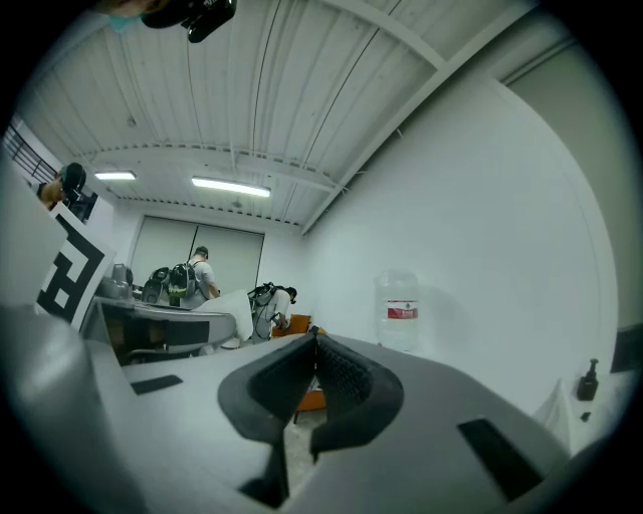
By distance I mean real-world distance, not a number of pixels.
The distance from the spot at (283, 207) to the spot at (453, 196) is 2.888m.
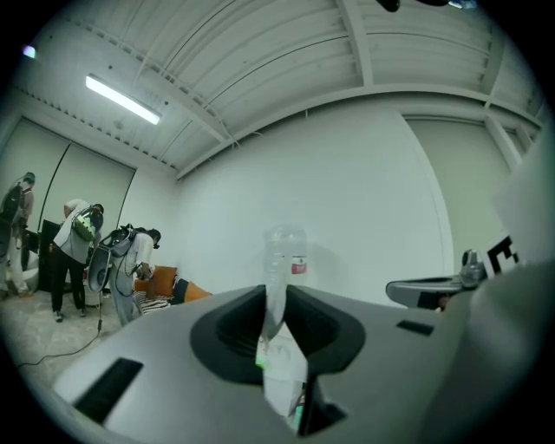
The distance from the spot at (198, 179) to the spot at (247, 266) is 1.980m.
